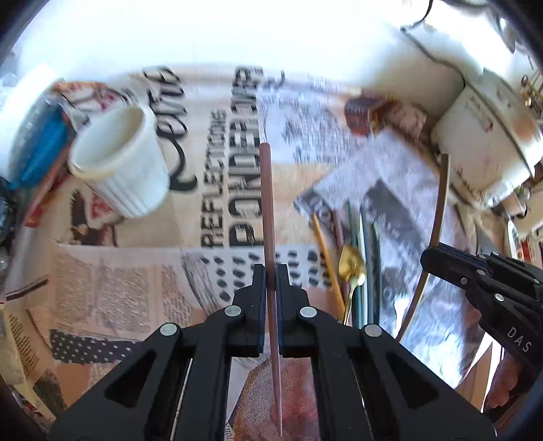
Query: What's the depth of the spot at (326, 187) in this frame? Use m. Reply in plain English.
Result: Estimated at 0.254 metres.
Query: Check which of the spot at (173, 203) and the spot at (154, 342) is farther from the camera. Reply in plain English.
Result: It's the spot at (173, 203).
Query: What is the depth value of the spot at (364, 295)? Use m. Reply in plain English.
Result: About 0.199 metres.
